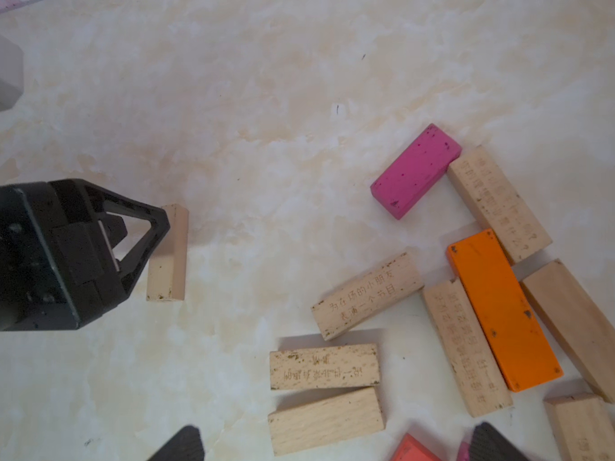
Which side of the orange block at 528,362 would you tap to send it away from the middle of the picture, left or right?
Answer: Left.
Ranked by vertical place in the image, with rank 1 nearest the top edge, which of the plain wooden block at 375,290 or the orange block at 528,362 has the higher-numbered rank?
Answer: The orange block.
Suppose the orange block at 528,362 gets nudged to the right in the picture; would it end up more centred?
Answer: No.
